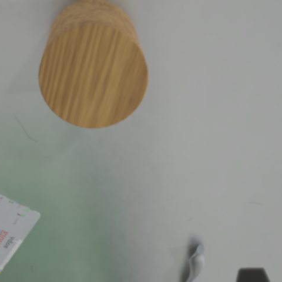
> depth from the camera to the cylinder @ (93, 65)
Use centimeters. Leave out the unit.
22.3
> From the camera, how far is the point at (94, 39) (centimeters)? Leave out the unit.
21.6
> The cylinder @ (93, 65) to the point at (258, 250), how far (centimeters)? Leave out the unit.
23.9
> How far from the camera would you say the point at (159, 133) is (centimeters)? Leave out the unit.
31.7
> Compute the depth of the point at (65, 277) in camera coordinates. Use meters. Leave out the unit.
0.377
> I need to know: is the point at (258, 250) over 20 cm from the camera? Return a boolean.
true
